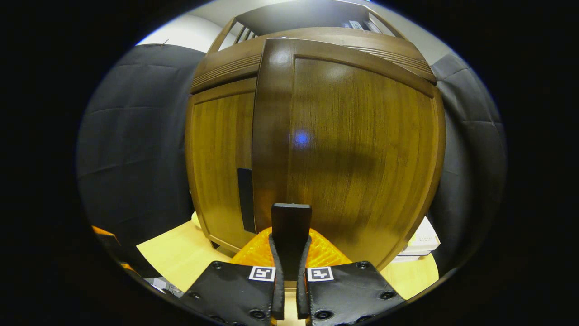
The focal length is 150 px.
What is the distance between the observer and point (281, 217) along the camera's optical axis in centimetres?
10.7

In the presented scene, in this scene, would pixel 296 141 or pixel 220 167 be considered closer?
pixel 296 141

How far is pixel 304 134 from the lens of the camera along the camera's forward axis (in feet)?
0.41

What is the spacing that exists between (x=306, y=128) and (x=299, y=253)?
11.5 cm

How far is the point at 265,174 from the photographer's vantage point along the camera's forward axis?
5.30 inches

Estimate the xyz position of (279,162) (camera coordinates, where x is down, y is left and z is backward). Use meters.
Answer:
(-0.004, 0.010, -0.131)

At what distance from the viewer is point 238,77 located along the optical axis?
0.737 ft

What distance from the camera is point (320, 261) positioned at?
0.08 meters

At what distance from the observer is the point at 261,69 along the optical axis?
0.11m

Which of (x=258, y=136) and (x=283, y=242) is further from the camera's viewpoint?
(x=258, y=136)

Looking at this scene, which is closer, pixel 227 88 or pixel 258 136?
pixel 258 136

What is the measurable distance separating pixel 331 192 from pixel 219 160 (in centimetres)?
23.9

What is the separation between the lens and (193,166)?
308mm

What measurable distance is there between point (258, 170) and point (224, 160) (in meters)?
0.17

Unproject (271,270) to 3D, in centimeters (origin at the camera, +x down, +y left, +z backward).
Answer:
(6.8, 1.1, -6.3)

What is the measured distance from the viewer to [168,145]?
2.264 ft

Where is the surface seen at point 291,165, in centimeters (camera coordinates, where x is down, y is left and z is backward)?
(-0.2, -0.1, -13.4)

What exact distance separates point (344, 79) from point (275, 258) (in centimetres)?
17.3

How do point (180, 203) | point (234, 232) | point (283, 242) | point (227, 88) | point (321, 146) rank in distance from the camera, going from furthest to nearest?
point (180, 203)
point (234, 232)
point (227, 88)
point (321, 146)
point (283, 242)

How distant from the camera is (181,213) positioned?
75.5cm

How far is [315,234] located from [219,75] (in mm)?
369

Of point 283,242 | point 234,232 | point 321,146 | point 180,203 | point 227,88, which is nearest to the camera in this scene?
point 283,242

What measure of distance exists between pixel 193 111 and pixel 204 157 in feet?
0.44
